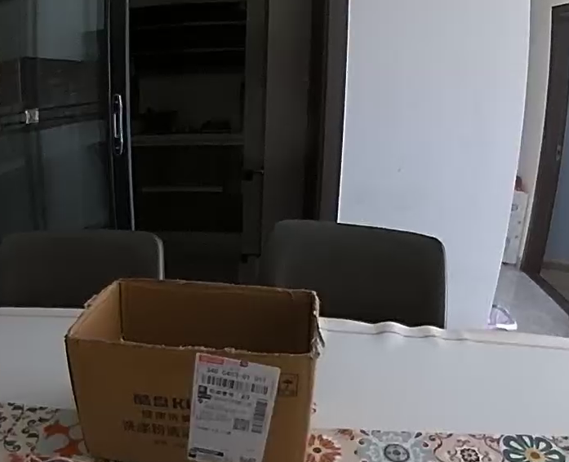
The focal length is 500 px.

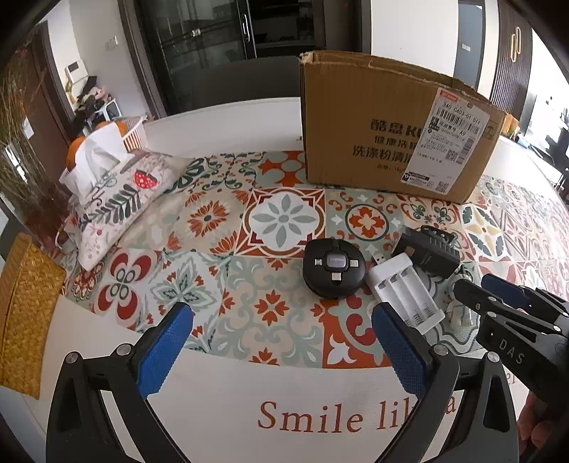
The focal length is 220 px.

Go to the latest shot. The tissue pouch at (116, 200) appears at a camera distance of 0.2 m.
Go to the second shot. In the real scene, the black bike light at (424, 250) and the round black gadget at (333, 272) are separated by 0.1 m, point to point.
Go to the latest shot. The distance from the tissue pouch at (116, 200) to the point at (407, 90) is 0.4 m.
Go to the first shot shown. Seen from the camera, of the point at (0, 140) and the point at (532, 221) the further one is the point at (532, 221).
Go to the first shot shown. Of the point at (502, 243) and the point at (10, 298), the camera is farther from the point at (502, 243).
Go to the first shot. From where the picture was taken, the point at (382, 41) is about 1.5 m away.
